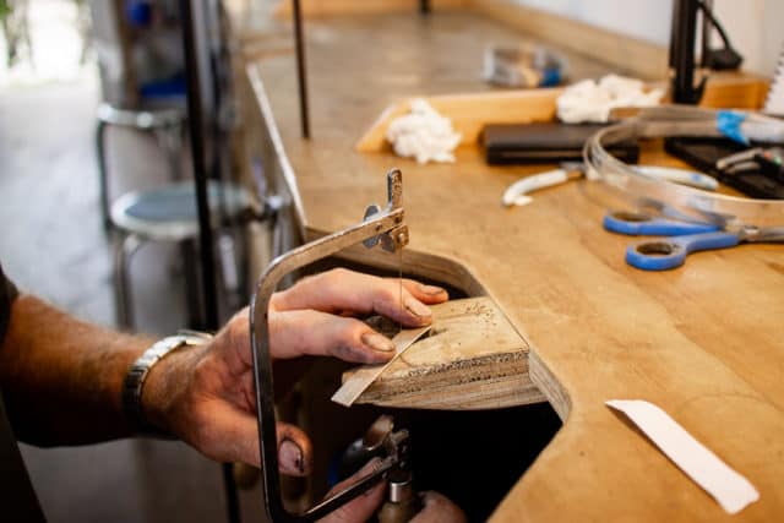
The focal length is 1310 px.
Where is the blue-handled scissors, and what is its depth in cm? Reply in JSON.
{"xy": [680, 239], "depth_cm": 99.5}
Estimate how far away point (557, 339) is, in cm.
87.7
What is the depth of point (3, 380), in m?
1.126
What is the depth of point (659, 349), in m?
0.867
